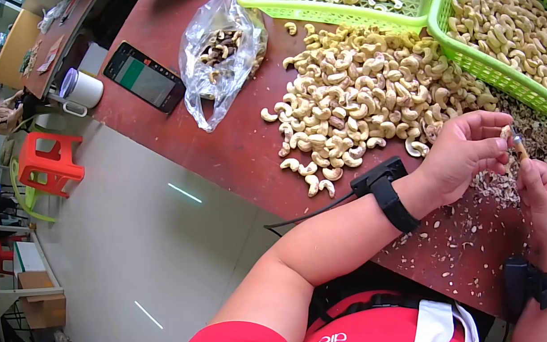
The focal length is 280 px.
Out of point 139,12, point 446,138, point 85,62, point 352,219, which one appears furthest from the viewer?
point 85,62

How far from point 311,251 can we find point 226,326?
132 millimetres

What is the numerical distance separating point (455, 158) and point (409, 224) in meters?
0.085

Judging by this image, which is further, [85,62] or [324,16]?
[85,62]

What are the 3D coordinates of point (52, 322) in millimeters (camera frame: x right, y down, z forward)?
(-1594, 1031, 1245)

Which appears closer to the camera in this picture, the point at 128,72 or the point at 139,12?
the point at 128,72

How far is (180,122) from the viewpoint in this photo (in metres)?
0.506

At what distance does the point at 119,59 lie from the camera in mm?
420

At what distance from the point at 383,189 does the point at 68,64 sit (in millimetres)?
2090

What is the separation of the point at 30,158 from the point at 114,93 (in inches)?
46.42

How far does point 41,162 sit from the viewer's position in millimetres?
1235

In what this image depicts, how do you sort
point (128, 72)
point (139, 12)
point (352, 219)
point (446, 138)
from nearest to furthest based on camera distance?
point (446, 138)
point (352, 219)
point (128, 72)
point (139, 12)

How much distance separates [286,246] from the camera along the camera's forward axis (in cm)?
31.2

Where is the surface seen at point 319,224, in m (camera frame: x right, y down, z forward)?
(0.051, 0.059, 0.297)

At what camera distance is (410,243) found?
30.4 cm

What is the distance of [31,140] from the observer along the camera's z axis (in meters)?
1.238

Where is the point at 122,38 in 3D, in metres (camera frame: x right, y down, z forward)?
(-0.473, -0.424, 0.694)

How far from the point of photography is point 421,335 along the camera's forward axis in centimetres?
19.8

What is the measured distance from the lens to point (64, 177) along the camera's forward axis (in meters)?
1.400

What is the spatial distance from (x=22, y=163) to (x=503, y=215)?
202.7 centimetres

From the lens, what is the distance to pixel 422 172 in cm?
24.3

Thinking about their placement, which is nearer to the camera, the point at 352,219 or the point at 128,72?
the point at 352,219

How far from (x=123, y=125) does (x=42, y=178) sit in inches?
65.96
